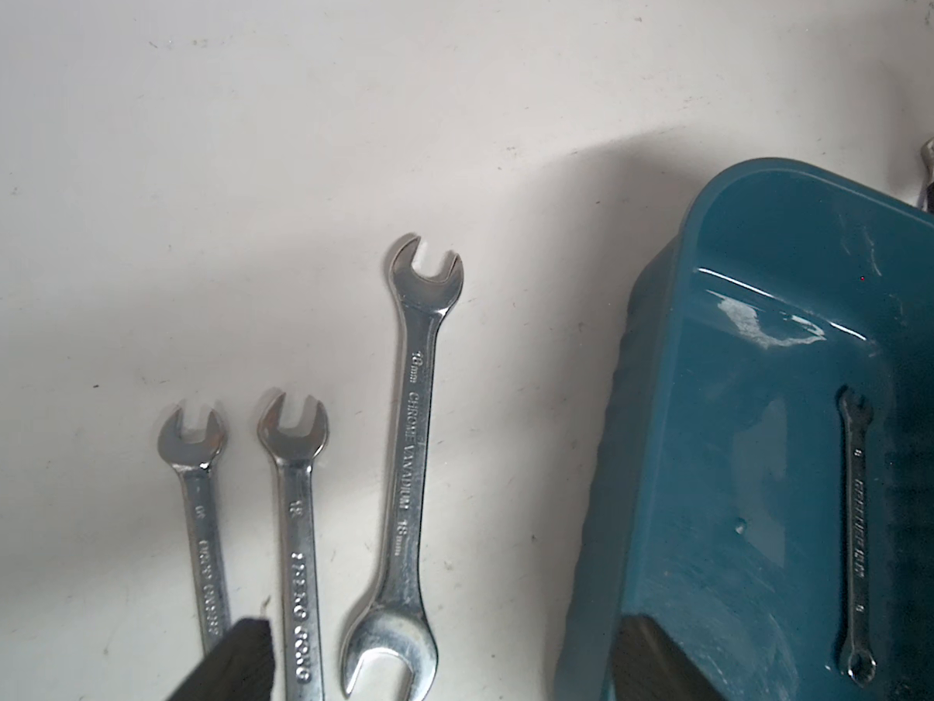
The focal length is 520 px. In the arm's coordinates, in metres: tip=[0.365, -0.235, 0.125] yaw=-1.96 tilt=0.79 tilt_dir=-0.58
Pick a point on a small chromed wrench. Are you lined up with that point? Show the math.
Small chromed wrench: pixel (390, 630)
Going straight down, the gripper lands at: (395, 574)
Offset right in the picture: about -0.001 m
Offset up in the picture: about -0.019 m
Picture right, in the arm's axes = (cos(yaw), sin(yaw)) = (cos(-1.96), sin(-1.96)) = (-0.379, -0.925)
Picture up, in the arm's axes = (-sin(yaw), cos(yaw)) = (0.925, -0.379)
Move = offset right * picture right + offset up * picture up = -0.001 * (-0.379, -0.925) + (-0.019) * (0.925, -0.379) = (-0.017, 0.008) m
New position = tip + move = (0.365, -0.235) + (-0.017, 0.008) = (0.348, -0.227) m
Length of the move = sqrt((-0.017)^2 + 0.008^2) = 0.019 m
Lined up (within 0.02 m)? 0.019 < 0.02, so yes
